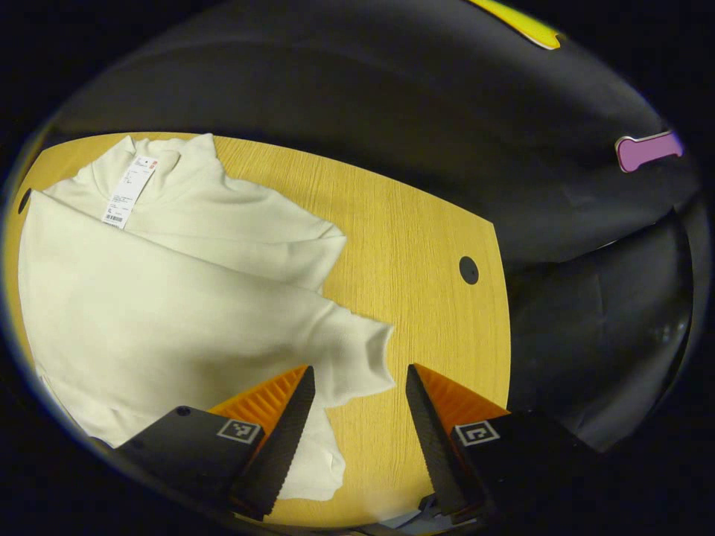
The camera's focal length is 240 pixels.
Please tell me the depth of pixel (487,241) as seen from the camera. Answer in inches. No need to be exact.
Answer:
18 in
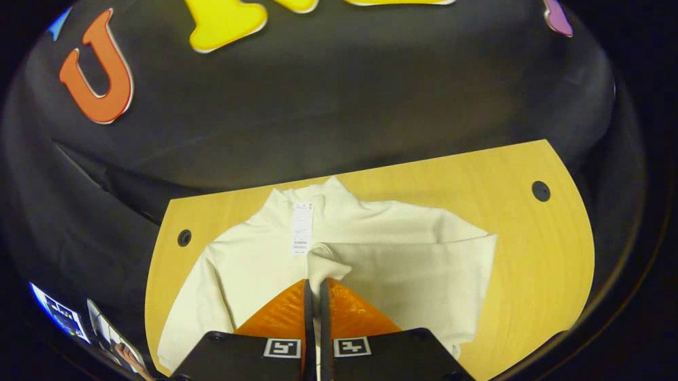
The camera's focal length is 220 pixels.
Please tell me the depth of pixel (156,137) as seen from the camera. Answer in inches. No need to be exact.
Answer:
14 in
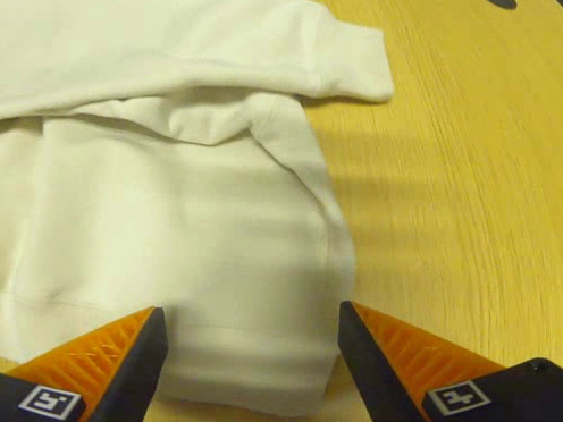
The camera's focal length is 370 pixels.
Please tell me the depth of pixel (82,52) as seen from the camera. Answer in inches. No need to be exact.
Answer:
9 in
